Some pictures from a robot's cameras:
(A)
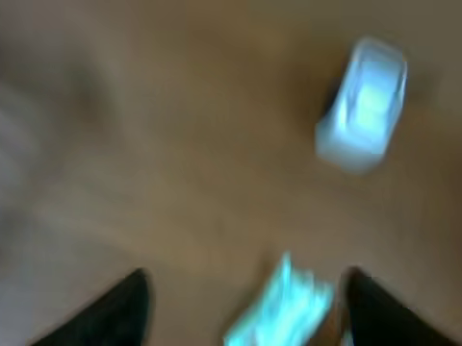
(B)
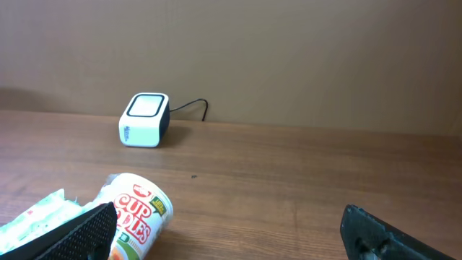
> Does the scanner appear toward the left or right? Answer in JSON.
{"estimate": "left"}
